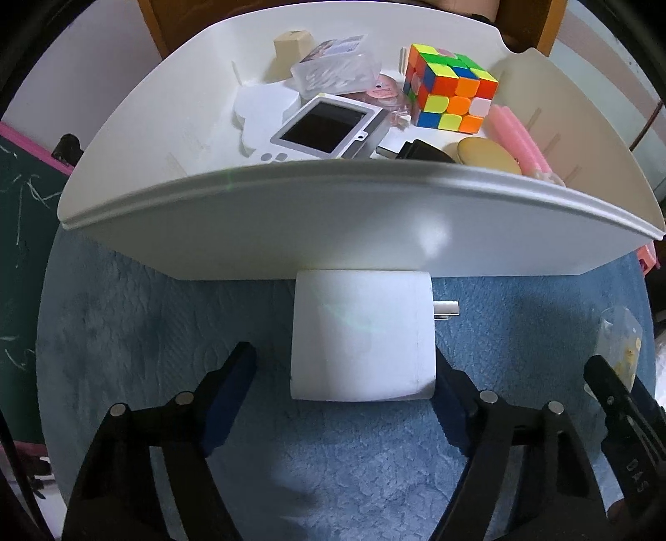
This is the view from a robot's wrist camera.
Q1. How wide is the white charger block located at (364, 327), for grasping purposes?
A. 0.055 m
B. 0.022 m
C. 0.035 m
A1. A. 0.055 m

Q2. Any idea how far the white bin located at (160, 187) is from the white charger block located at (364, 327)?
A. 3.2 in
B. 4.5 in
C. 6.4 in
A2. A. 3.2 in

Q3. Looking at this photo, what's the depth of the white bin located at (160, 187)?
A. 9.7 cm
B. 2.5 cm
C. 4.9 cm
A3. C. 4.9 cm

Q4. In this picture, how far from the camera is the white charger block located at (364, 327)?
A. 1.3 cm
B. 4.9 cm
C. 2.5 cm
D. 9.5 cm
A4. D. 9.5 cm

